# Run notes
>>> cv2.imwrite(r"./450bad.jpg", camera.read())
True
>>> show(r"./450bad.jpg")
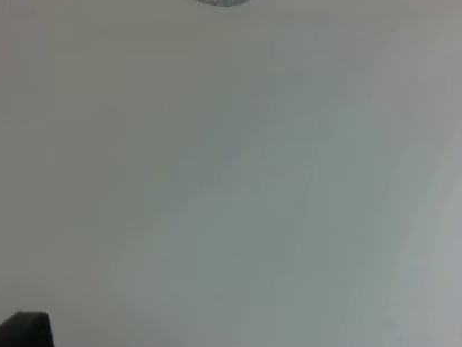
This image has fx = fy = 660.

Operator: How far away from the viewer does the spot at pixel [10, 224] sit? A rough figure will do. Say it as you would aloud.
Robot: Three hundred seventy-seven millimetres.
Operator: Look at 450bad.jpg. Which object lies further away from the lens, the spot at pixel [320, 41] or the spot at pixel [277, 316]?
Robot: The spot at pixel [320, 41].
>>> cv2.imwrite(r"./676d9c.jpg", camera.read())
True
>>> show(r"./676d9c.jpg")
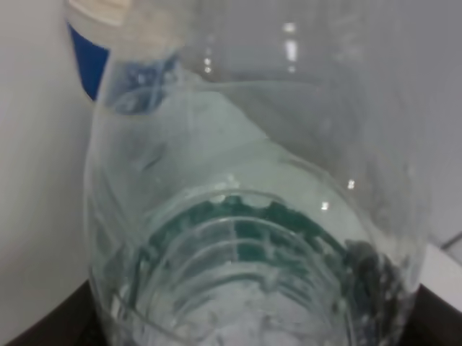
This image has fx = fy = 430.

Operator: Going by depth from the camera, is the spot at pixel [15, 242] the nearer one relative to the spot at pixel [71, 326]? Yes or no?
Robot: No.
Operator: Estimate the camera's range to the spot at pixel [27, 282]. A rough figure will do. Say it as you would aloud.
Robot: Two hundred forty millimetres.
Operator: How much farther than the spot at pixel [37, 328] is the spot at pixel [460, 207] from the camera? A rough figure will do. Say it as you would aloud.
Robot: Two hundred fourteen millimetres.
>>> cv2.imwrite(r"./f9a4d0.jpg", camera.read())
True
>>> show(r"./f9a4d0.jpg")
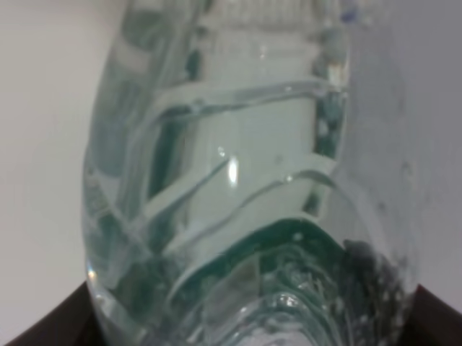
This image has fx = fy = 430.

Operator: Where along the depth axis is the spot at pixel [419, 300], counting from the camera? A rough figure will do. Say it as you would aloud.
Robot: Eighty-six millimetres.
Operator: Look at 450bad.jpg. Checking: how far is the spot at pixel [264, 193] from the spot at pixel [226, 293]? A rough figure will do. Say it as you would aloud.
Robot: Sixty-seven millimetres.
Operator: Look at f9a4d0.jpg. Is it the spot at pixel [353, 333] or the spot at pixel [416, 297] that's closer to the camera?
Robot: The spot at pixel [416, 297].
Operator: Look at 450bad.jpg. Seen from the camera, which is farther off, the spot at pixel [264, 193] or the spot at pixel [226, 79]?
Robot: The spot at pixel [226, 79].
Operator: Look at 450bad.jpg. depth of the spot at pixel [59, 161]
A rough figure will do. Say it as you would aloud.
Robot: Four hundred three millimetres.
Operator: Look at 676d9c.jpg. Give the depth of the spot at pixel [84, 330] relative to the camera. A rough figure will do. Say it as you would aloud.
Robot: Seventy-eight millimetres.
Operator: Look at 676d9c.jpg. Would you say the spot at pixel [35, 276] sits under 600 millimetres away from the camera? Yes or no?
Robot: Yes.
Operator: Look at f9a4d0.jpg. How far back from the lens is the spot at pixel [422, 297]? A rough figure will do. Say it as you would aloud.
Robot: Eighty-eight millimetres.
